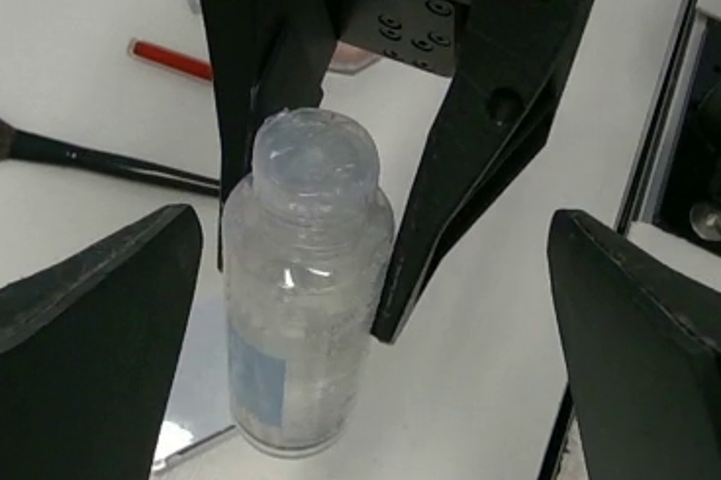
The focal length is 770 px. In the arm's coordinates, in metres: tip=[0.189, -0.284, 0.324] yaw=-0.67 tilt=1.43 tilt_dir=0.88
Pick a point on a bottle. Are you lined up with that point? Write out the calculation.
Bottle: at (306, 220)
Going straight down, the gripper lands at: (357, 267)
Gap right in the image ≈ -0.012 m
Gap up in the image ≈ 0.006 m
Image right, in the arm's axes = (cos(yaw), sin(yaw)) = (cos(-0.67), sin(-0.67)) = (0.784, -0.621)
Image up, in the arm's axes = (-sin(yaw), cos(yaw)) = (0.621, 0.784)
Move = gap right × image right + gap up × image up = -0.012 × (0.784, -0.621) + 0.006 × (0.621, 0.784) = (-0.006, 0.012) m
New position = tip + move = (0.189, -0.284) + (-0.006, 0.012) = (0.183, -0.272) m
Length of the move = √((-0.006)² + 0.012²) = 0.013 m
Lined up (within 0.02 m)? 0.013 < 0.02, so yes
